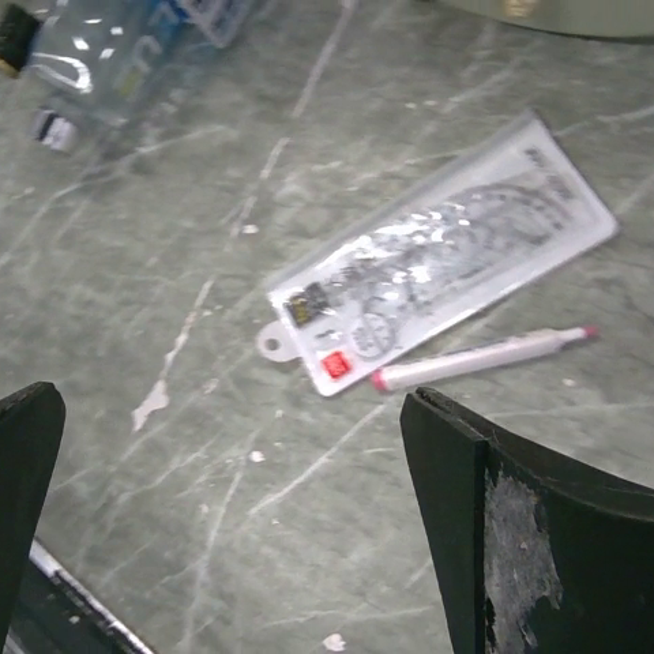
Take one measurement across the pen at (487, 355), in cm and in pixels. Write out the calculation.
Real size ≈ 11.2 cm
Opposite edges: (373, 382), (597, 330)
Size in the image = √((597 − 373)² + (382 − 330)²) = 230 px
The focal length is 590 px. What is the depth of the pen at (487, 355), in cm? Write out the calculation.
Depth = focal length × real size / size in the image = 590 × 11.2 / 230 = 28.7 cm
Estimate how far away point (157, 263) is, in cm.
40.6
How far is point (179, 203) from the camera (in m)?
0.41
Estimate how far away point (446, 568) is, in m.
0.12
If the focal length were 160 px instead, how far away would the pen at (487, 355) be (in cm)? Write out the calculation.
Depth = focal length × real size / size in the image = 160 × 11.2 / 230 = 7.8 cm
